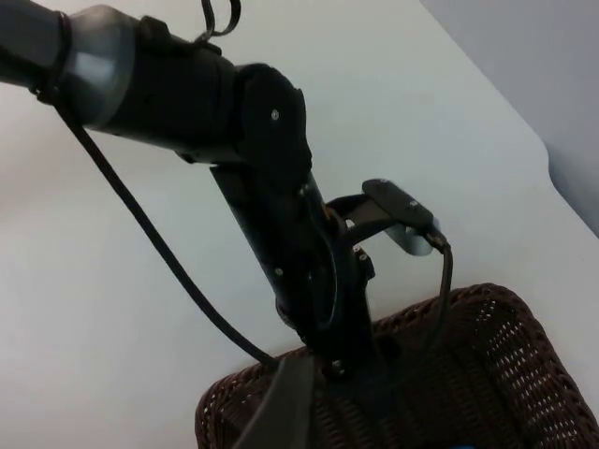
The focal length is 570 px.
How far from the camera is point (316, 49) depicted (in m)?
0.685

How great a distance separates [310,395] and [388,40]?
66.8cm

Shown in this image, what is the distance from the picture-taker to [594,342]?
0.561m

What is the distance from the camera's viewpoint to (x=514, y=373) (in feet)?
1.674

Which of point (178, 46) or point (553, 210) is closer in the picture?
point (178, 46)

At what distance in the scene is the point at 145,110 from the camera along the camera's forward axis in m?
0.273

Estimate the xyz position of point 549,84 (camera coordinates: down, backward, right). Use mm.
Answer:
(-164, -605, 264)

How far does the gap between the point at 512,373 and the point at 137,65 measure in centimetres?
41.4

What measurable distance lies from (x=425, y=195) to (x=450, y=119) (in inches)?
4.21

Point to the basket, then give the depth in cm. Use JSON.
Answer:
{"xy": [504, 373], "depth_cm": 51.8}

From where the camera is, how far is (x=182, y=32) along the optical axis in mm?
680

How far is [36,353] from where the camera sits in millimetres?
518

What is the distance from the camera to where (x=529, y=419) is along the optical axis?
1.655 ft

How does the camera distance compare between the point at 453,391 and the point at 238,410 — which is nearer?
the point at 238,410

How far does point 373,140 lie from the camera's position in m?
0.639

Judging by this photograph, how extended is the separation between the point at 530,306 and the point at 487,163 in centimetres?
16.6

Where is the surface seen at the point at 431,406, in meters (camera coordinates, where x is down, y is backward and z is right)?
(0.149, -0.514, 0.119)

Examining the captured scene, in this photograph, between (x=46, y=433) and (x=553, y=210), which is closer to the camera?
(x=46, y=433)
